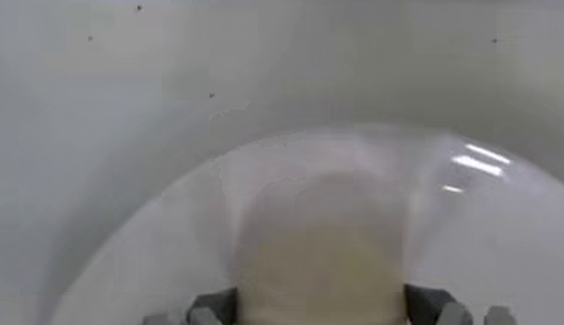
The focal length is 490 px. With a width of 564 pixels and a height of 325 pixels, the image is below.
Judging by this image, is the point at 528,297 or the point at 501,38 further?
the point at 501,38

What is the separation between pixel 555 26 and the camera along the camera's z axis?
0.875 ft

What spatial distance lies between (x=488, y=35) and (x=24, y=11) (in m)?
0.245

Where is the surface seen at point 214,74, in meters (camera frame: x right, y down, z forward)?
(-0.034, -0.045, 0.261)

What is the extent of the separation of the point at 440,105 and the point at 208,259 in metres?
0.143

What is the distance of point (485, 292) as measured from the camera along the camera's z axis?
9.28 inches

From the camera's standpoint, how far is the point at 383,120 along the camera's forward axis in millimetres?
257

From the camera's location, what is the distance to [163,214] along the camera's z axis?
0.738ft

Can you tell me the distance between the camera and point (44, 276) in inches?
9.61

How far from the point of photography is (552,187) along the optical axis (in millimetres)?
230

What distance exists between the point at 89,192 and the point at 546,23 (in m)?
0.259

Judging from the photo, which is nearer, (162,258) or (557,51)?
(162,258)

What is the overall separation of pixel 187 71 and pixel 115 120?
44 mm

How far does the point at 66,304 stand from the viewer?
0.217m

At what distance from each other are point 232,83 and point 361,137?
0.248 ft

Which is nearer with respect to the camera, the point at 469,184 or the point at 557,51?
the point at 469,184

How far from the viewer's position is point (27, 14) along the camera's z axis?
0.266m

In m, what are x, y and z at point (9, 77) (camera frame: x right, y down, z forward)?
(-0.138, -0.043, 0.261)

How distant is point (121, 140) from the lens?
0.256m

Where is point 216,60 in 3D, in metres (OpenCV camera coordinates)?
(-0.034, -0.052, 0.263)

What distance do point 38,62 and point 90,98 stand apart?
3.3cm
